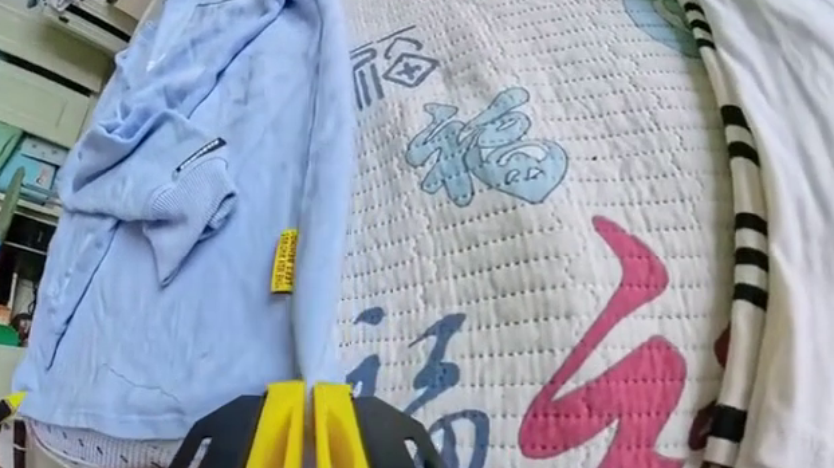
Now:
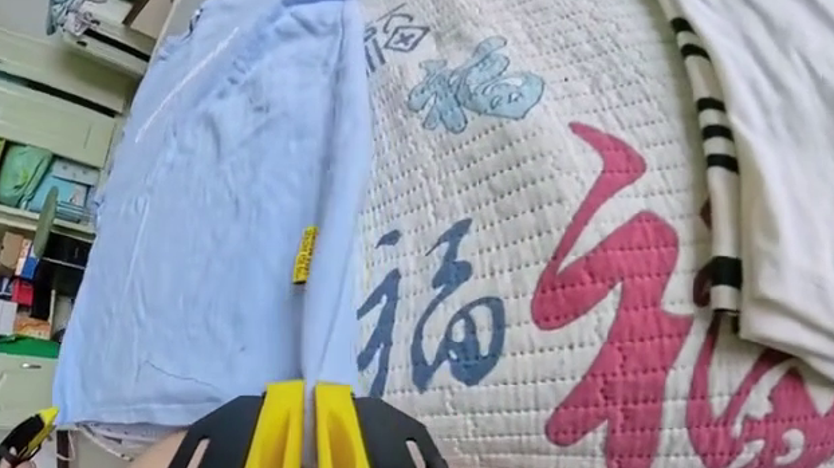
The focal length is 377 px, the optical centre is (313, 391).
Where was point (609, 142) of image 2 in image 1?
[632, 247]
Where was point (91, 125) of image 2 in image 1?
[65, 104]
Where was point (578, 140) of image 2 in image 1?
[599, 240]
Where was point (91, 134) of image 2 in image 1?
[64, 113]
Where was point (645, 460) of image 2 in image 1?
out of view
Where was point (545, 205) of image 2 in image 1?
[551, 318]
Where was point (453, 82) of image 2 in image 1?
[463, 140]
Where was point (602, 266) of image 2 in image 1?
[602, 399]
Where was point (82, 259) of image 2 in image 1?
[44, 243]
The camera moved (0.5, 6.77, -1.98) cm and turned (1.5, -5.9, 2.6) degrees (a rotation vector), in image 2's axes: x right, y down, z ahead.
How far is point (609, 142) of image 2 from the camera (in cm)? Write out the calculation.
In image 1: (632, 247)
Lens distortion: too large to triangulate
Depth ≈ 15.4 cm
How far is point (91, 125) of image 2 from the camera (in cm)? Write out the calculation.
In image 1: (65, 104)
Lens distortion: too large to triangulate
Depth ≈ 229.5 cm
